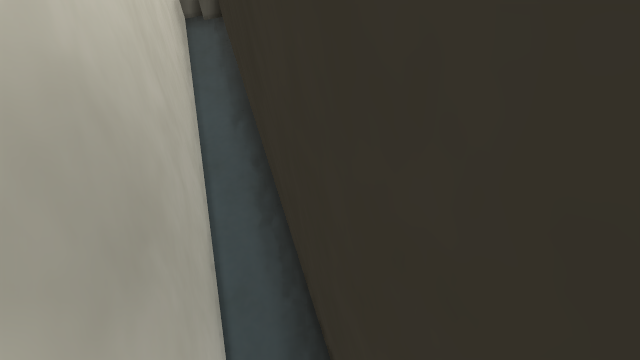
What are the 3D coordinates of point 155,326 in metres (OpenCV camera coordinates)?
(-0.363, 0.323, 0.858)

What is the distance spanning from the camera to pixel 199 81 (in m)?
3.25

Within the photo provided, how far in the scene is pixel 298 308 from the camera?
1.71m

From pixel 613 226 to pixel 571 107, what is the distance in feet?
0.14

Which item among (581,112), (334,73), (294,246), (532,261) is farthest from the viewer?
(294,246)

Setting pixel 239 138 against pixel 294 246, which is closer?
pixel 294 246

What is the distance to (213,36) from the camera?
389.8 centimetres

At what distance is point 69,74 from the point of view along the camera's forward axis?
29.43 inches

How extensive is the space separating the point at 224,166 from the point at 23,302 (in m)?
2.02

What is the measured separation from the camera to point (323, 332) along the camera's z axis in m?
1.54

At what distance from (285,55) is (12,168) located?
17.66 inches

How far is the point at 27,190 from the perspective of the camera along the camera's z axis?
20.17 inches

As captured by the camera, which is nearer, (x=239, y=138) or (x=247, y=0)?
(x=247, y=0)

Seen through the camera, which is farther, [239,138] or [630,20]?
[239,138]

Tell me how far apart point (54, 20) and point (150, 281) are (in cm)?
57.4

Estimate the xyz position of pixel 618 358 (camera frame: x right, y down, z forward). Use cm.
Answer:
(11.0, 6.6, 14.3)

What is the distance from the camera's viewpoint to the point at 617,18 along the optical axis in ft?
0.37

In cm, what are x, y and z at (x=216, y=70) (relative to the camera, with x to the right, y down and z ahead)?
(-89.5, -94.7, 336.8)

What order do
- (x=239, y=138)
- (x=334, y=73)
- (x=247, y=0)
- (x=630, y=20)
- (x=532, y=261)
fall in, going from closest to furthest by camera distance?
(x=630, y=20) → (x=532, y=261) → (x=334, y=73) → (x=247, y=0) → (x=239, y=138)

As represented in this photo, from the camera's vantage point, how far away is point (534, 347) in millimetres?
192

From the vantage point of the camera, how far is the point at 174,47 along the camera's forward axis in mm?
2598

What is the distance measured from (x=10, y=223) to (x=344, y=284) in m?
0.51

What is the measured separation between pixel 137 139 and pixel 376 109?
968 mm
